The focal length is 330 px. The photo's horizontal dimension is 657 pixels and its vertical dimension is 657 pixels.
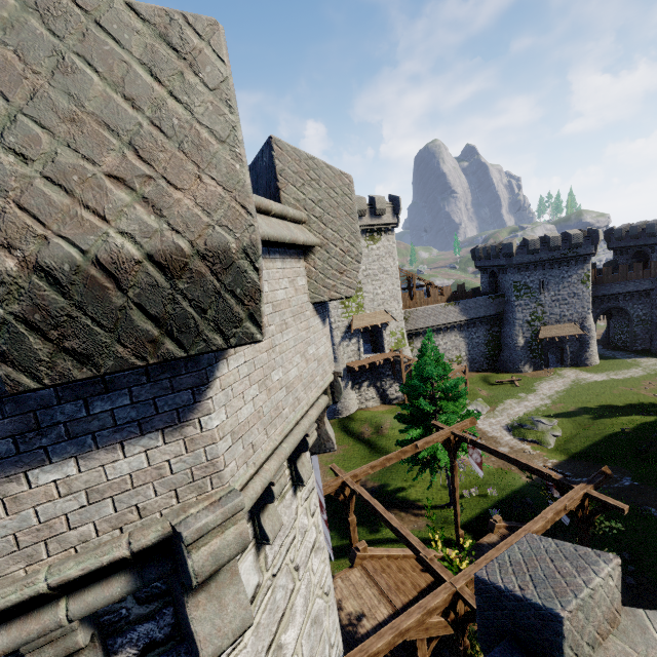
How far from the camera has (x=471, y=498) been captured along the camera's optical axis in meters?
21.1

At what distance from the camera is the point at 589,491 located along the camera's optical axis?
11.0m

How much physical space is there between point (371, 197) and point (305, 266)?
33585mm

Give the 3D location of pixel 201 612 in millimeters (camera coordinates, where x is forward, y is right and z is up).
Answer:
(2689, -1038, -2324)

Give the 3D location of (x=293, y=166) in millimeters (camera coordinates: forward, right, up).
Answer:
(4473, -482, 2201)

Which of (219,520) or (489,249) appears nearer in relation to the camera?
(219,520)

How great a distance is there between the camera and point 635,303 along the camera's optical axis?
148 feet

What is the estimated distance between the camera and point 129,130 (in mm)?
1589

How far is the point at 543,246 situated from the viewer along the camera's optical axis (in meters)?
40.7

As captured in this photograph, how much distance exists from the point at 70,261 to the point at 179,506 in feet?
6.31

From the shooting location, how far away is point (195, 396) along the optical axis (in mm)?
2494

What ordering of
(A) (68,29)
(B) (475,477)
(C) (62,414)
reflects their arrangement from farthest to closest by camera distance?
(B) (475,477) → (C) (62,414) → (A) (68,29)

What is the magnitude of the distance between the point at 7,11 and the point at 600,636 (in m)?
7.58

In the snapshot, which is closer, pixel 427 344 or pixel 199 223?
pixel 199 223

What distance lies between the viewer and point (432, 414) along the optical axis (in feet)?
66.0

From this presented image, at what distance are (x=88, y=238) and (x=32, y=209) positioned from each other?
0.74ft

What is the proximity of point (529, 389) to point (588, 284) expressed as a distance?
16.4 meters

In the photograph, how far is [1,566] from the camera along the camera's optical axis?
2.01m

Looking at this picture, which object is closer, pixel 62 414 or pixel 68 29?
pixel 68 29

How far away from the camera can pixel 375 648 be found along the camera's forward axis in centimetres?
730

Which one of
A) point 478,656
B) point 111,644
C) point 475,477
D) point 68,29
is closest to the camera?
point 68,29

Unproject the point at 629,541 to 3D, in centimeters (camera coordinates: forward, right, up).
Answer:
(1504, 1379, -975)

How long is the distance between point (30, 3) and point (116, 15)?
32cm
